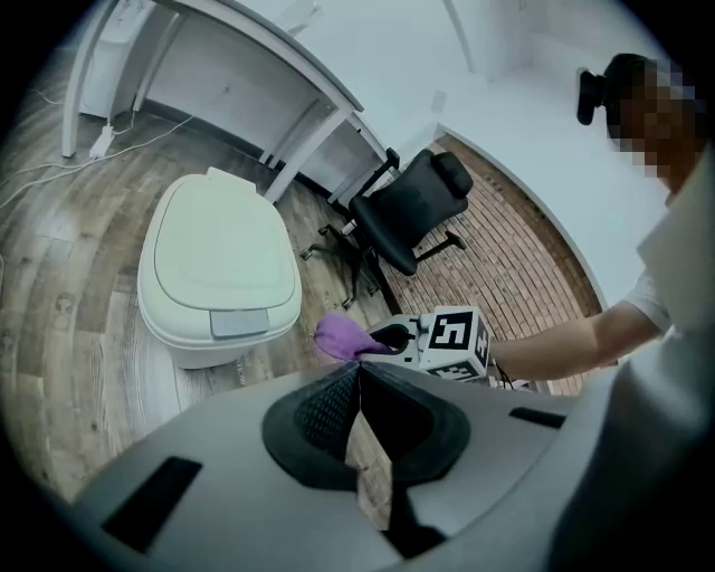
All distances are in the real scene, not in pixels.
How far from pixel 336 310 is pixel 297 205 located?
2.928ft

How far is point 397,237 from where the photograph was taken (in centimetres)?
101.8

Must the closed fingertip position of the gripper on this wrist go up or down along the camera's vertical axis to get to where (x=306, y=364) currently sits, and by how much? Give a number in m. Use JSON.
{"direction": "down", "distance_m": 0.274}

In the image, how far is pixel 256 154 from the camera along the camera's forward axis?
42.54 inches

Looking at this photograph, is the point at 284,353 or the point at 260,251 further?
the point at 284,353

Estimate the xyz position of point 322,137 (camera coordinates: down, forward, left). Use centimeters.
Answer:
(-63.6, 62.1, 15.5)

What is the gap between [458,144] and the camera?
3.909 feet

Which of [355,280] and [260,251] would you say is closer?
[260,251]

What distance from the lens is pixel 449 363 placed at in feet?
0.511

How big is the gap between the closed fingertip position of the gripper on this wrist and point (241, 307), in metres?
0.144

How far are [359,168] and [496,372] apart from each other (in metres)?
1.878

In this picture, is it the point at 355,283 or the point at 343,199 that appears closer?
the point at 355,283

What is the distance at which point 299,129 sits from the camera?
1.025 metres

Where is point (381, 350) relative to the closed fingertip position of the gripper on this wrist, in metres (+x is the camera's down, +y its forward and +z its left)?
(0.063, 0.155, -0.032)

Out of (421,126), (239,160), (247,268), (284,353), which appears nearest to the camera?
(247,268)

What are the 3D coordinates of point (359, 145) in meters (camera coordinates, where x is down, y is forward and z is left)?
(-1.252, 1.341, -0.020)

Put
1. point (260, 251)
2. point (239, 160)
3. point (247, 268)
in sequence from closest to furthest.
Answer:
point (247, 268)
point (260, 251)
point (239, 160)

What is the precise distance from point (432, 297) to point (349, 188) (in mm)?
1356

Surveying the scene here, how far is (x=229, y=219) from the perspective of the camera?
0.203m

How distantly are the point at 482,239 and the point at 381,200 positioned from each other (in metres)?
0.793

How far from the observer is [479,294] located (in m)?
1.042

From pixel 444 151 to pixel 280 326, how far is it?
191.1cm

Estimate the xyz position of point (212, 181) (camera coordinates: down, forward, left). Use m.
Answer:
(-0.162, 0.205, 0.237)

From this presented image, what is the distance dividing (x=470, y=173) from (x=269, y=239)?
1.633 metres

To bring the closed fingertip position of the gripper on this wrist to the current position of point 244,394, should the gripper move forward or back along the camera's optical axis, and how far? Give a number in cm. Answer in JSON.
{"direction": "back", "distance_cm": 5.3}

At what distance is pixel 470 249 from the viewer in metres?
1.111

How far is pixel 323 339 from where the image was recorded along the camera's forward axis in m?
0.266
